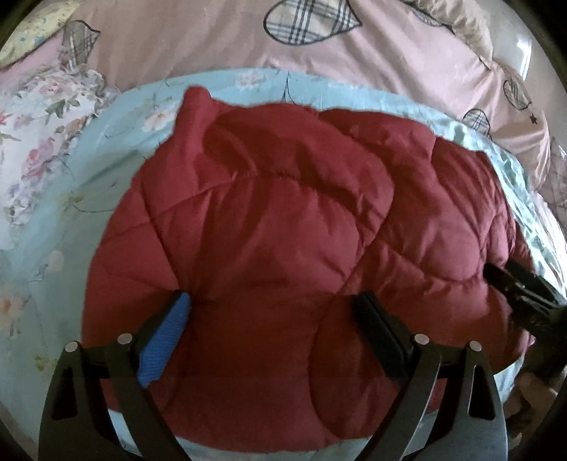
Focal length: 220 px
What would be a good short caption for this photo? Puffy dark red quilted item on patterned fabric
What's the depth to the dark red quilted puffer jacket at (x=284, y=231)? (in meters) 0.108 metres or so.
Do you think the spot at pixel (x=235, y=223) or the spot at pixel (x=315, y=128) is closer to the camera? I'd say the spot at pixel (x=235, y=223).
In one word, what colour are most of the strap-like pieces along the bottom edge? Black
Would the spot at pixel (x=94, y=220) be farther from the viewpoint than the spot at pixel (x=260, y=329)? yep
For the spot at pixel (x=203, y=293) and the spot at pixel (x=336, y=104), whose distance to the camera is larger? The spot at pixel (x=336, y=104) sits farther back.
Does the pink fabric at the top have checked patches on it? Yes, it does
